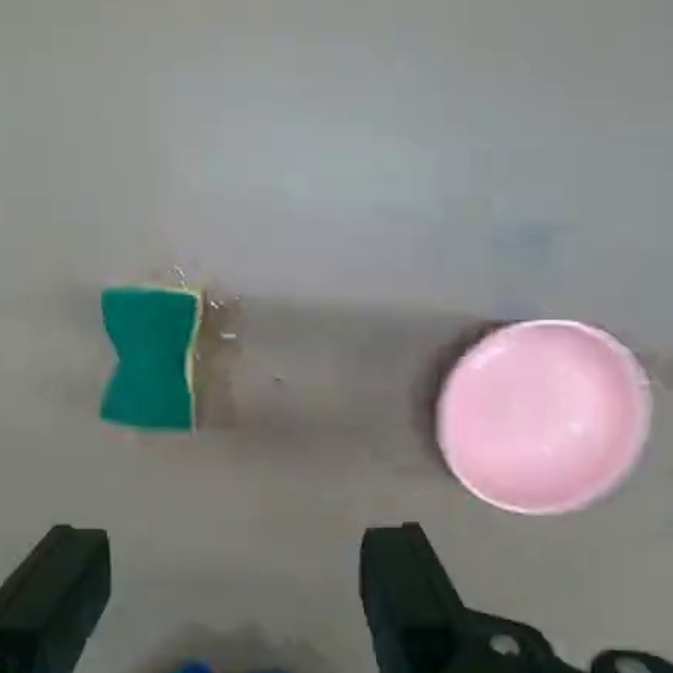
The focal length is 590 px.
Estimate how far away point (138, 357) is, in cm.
42.0
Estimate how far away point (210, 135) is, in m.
0.413
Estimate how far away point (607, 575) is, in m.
0.469
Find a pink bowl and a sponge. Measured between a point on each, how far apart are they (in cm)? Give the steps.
Pink bowl: at (545, 416), depth ≈ 42.8 cm
Sponge: at (150, 358), depth ≈ 42.0 cm
Offset in the image plane ≈ 28.7 cm
Depth offset = 42.8 − 42.0 = 0.8 cm
Straight-line distance = √(offset in the image plane² + depth offset²) = √(28.7² + 0.8²) = 28.7 cm
